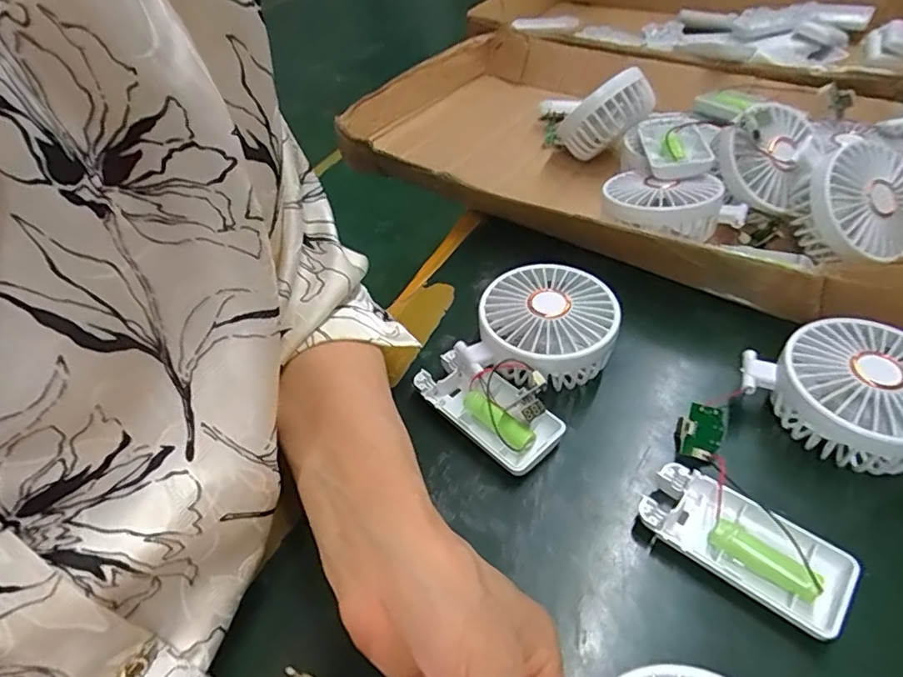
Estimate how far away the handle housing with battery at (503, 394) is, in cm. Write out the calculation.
Endpoints: (421, 369), (536, 465)
True size: about 9.1 cm
Size in the image = sqrt((536 - 421)^2 + (465 - 369)^2) = 150 px
Focal length: about 560 px
Distance from the camera = focal length * true size / size in the image = 560 * 9.1 / 150 = 34.0 cm
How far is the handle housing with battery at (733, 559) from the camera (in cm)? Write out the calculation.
Endpoints: (642, 496), (845, 620)
True size: about 11.8 cm
Size in the image = sqrt((845 - 642)^2 + (620 - 496)^2) = 238 px
Distance from the camera = focal length * true size / size in the image = 560 * 11.8 / 238 = 27.8 cm
